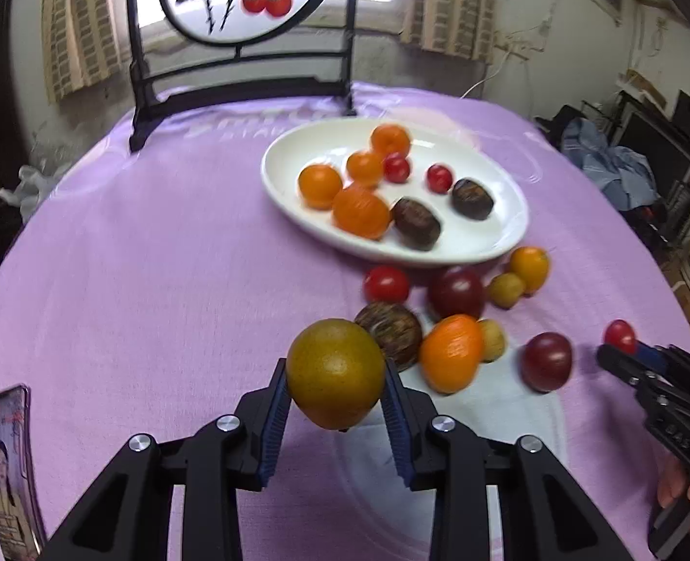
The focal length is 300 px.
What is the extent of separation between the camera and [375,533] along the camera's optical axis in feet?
0.357

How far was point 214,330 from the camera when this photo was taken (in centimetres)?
17.7

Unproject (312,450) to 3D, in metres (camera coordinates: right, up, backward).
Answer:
(-0.016, -0.089, -0.137)

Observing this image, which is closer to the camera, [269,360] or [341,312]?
[269,360]

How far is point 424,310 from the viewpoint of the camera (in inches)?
7.85

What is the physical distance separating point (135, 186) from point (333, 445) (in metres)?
0.337

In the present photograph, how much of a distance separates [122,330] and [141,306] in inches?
0.92

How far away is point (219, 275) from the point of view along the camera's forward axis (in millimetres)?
205

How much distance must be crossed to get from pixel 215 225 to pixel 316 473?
0.680 ft

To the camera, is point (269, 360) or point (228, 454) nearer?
point (228, 454)

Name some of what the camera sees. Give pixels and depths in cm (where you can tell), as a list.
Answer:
- yellow-brown round fruit [335, 373]: 9.5 cm
- white oval plate [509, 237]: 21.9 cm
- phone [11, 480]

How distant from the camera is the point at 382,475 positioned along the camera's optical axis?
13.0 cm

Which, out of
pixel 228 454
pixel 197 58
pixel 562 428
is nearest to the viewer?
pixel 228 454

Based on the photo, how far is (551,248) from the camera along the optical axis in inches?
10.26

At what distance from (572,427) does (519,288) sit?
112mm

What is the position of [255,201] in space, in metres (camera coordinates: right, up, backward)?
(-0.082, 0.073, -0.261)

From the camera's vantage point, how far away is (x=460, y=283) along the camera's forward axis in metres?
0.172

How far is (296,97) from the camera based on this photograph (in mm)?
421
